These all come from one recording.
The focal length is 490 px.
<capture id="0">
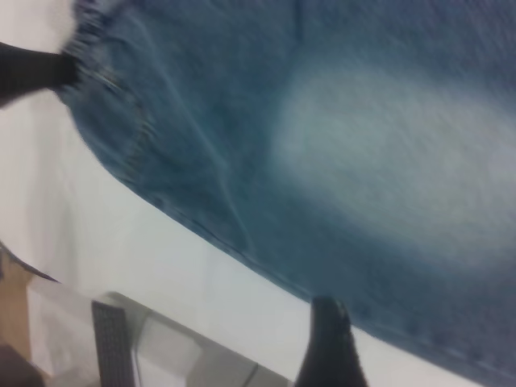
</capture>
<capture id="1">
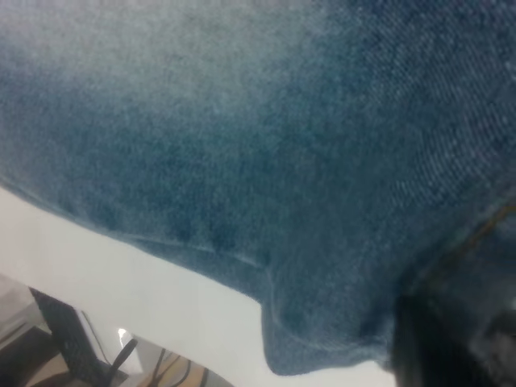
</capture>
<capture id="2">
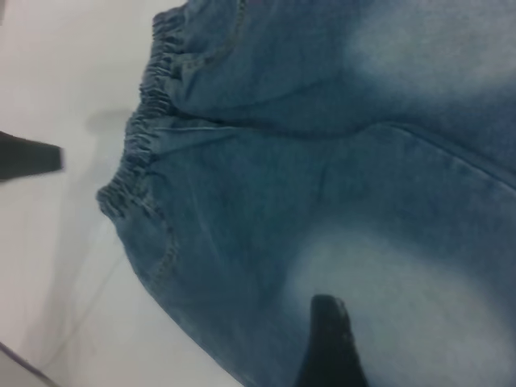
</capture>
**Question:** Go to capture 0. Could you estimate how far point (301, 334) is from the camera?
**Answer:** about 0.321 m

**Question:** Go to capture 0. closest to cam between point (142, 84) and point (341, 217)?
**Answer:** point (341, 217)

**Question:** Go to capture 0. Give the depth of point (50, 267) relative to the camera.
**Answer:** about 0.473 m

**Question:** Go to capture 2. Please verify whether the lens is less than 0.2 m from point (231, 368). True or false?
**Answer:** false

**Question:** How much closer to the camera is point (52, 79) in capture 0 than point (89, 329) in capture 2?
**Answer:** 0.119 m

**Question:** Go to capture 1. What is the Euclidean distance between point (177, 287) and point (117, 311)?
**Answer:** about 0.046 m

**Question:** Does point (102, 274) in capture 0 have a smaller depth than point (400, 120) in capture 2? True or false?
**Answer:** false

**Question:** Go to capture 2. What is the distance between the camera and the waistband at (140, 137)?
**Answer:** about 0.403 m

